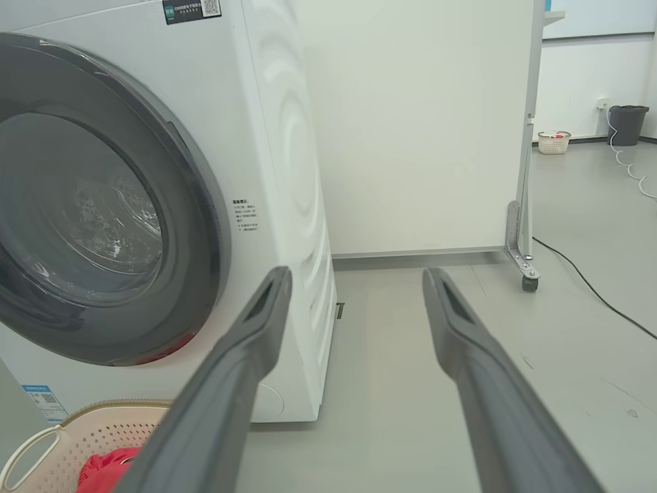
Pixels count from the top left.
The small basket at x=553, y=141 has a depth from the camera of 116 in.
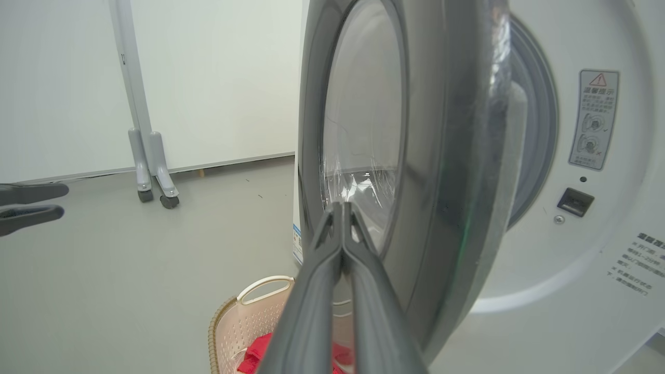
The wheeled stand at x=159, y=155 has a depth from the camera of 40 in.
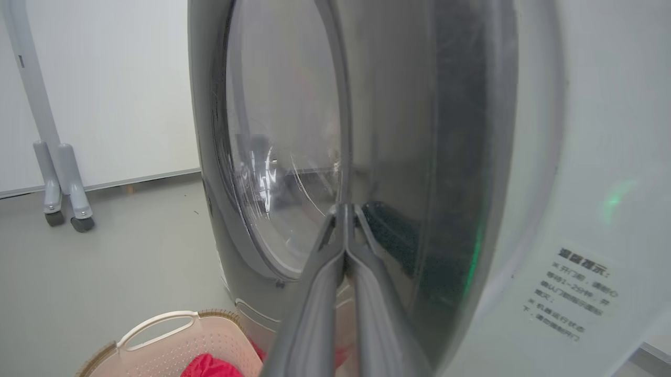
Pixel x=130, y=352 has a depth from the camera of 14 in.
